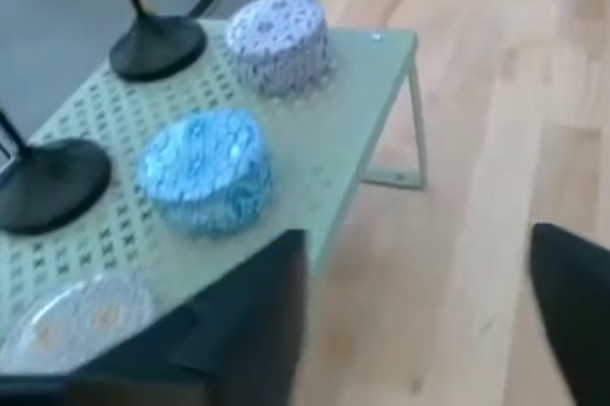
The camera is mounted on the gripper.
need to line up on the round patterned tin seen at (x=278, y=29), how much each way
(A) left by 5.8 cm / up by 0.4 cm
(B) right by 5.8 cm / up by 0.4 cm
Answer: A
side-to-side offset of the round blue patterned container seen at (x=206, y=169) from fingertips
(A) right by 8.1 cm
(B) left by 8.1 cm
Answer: B
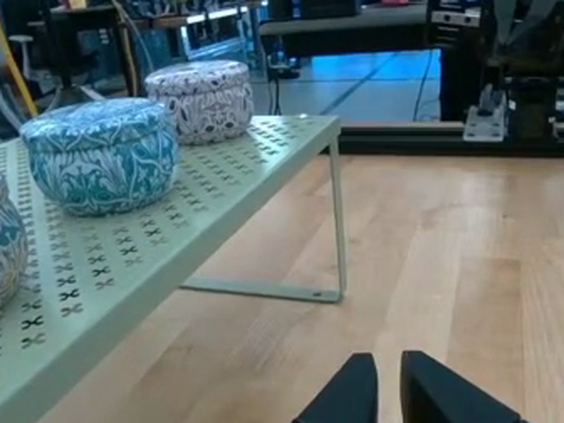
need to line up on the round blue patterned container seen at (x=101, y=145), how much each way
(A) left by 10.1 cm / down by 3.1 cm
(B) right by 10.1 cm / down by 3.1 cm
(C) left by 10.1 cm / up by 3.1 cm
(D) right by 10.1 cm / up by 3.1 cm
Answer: C
